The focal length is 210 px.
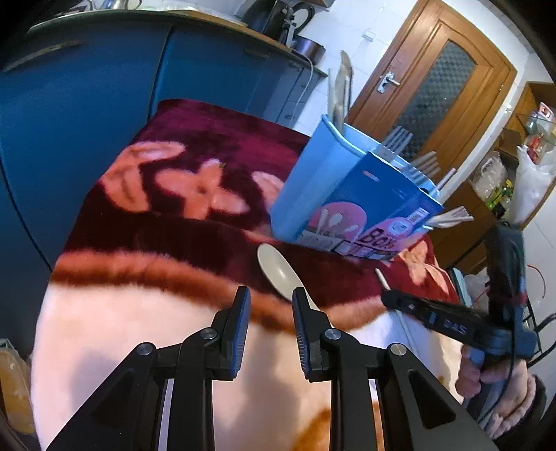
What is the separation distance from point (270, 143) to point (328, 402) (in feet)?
1.174

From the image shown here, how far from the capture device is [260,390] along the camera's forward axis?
0.111 meters

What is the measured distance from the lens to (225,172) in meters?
0.235

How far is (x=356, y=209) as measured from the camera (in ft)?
0.547

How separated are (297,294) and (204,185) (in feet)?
0.519

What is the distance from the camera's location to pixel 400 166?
0.665 ft

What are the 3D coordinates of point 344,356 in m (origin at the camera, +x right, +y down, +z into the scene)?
(0.025, 0.041, 0.064)

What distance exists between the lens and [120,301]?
0.356 ft

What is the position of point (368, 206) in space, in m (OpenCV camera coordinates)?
(0.079, -0.025, 0.163)

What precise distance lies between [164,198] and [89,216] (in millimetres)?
78

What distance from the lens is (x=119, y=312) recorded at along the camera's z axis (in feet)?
0.341

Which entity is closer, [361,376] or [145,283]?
[361,376]

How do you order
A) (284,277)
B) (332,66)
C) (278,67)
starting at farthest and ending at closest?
1. (332,66)
2. (278,67)
3. (284,277)

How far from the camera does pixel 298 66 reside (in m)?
0.811

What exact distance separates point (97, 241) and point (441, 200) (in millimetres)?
1732

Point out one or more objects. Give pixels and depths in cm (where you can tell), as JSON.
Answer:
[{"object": "light blue utensil holder", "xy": [312, 187], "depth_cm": 16.5}, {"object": "wooden door", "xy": [434, 87]}, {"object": "white plastic spoon", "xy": [280, 271], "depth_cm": 16.4}, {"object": "red floral blanket", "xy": [174, 214]}]

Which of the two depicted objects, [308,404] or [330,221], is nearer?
[308,404]

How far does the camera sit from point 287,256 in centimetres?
19.0
